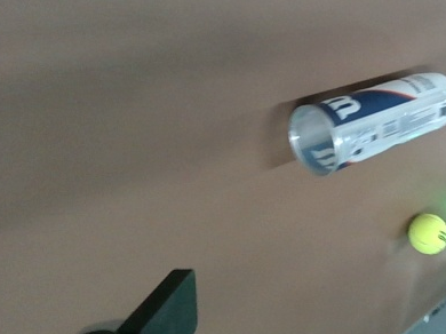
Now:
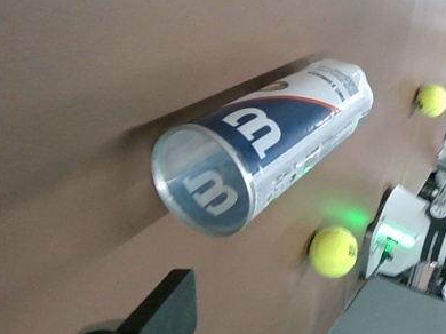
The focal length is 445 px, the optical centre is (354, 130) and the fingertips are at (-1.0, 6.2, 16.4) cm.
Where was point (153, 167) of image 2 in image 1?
[290, 127]
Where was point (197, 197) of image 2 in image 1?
[314, 152]
